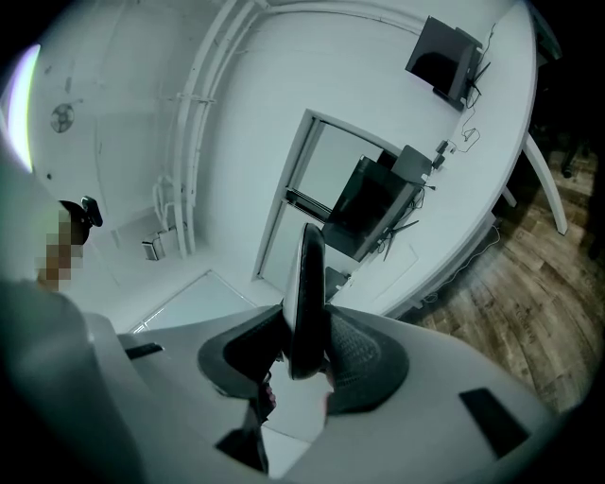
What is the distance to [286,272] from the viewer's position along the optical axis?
1.850 m

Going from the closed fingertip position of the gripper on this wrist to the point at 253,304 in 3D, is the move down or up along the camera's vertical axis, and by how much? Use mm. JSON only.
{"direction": "down", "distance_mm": 876}

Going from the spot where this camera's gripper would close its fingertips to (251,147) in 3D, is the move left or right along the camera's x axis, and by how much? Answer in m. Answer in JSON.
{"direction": "left", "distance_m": 0.465}

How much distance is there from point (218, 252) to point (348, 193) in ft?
7.247

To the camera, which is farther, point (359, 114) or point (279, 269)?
point (279, 269)

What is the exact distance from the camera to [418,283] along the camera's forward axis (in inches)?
17.86

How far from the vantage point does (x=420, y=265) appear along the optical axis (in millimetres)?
491

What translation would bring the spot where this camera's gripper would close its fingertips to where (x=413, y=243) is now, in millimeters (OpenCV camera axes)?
(568, -31, 505)

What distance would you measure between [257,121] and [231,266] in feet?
6.545

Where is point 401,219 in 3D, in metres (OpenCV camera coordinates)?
(0.676, -0.132, 0.855)

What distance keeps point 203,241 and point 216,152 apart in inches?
61.26

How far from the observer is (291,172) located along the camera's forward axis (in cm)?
127.6

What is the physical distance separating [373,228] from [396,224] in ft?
0.789

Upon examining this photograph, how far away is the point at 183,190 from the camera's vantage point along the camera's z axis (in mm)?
1469

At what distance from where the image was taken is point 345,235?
2.959 ft

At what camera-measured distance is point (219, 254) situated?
2.173 m

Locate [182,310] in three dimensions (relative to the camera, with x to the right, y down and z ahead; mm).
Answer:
(-1556, 933, 1421)

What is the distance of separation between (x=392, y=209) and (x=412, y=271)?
0.373m

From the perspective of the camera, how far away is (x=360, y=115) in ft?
2.419

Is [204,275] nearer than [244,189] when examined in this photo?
No

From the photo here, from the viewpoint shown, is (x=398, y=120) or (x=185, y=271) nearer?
(x=398, y=120)

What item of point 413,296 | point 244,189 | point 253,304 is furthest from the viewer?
point 253,304

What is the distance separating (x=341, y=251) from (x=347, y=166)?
71.7cm

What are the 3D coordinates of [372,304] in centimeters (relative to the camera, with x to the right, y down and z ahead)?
(37.6, 35.0, 67.4)

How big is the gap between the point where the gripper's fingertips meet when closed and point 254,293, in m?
2.132

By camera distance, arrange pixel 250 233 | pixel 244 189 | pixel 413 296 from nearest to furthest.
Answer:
pixel 413 296, pixel 244 189, pixel 250 233

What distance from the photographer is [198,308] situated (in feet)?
5.031
